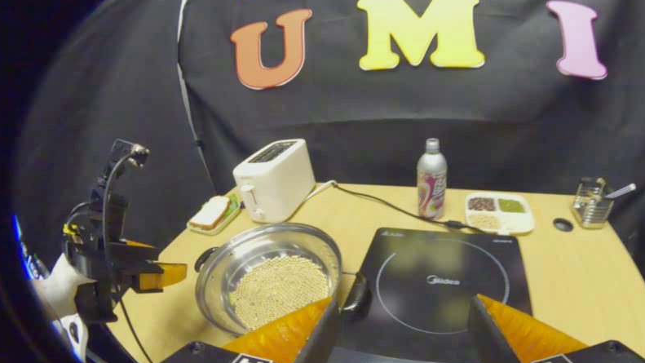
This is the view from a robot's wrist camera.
Operator: the camera and pixel (243, 244) more than 97cm apart? Return a boolean.
Robot: false
Operator: Which is closest to the camera between pixel (488, 102) and pixel (217, 258)?
Robot: pixel (217, 258)
Operator: Give me the direct distance from pixel (424, 52) to pixel (217, 258). No need to be exact.
Robot: 80cm
Operator: Estimate the camera's range to pixel (344, 124). No need to be exact.
Robot: 84cm
Operator: Camera distance of pixel (424, 52)? No need to be exact.
Robot: 66cm
Operator: How much distance separates the camera from pixel (331, 14)? No need to be exact.
Robot: 69cm
